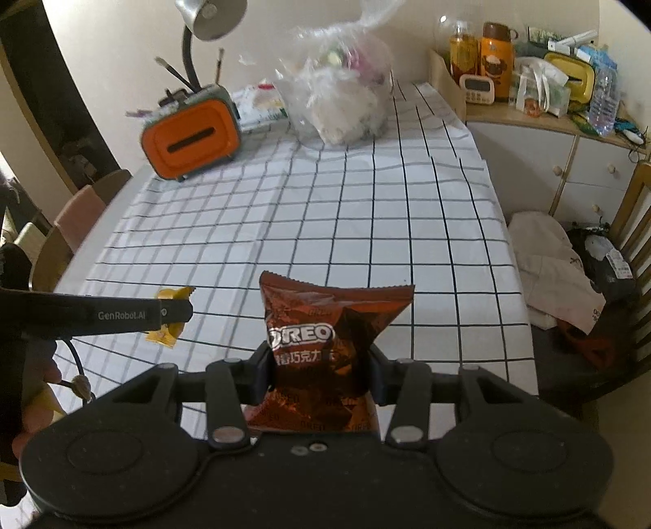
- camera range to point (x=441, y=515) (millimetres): 34
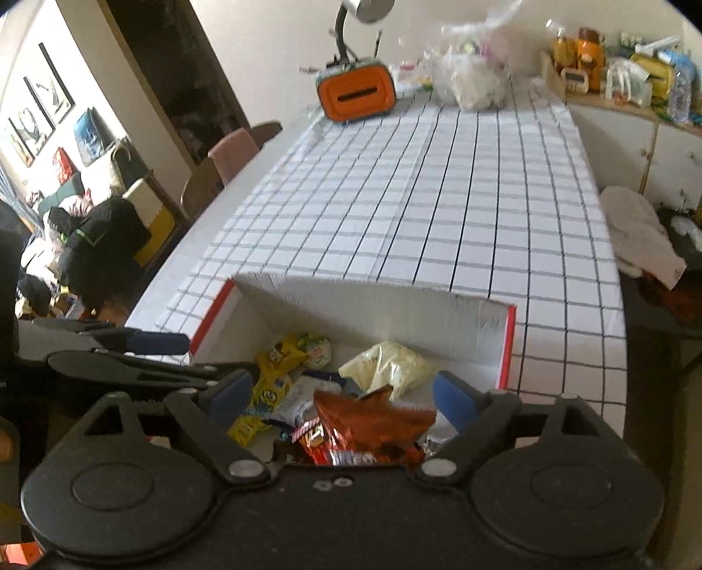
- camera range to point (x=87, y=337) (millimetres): 157
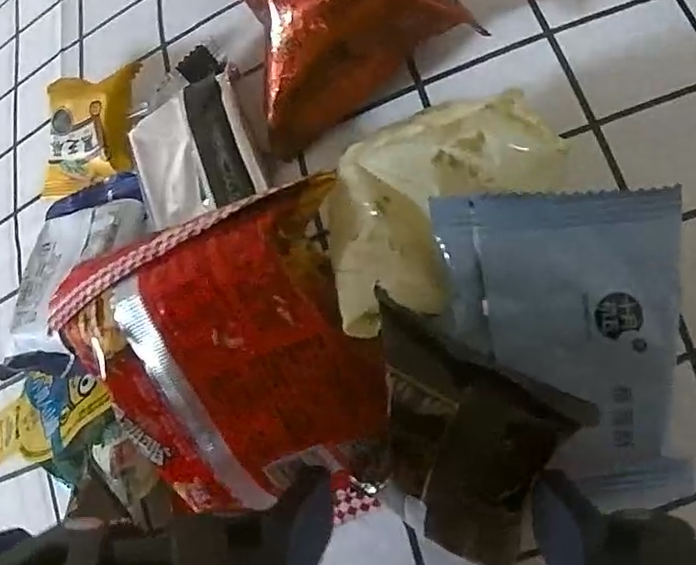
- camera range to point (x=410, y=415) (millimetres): 134
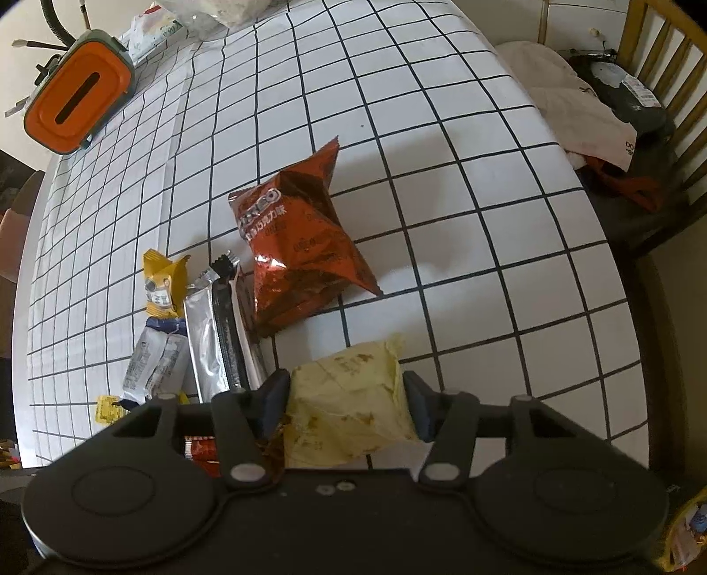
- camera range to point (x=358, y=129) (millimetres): 221
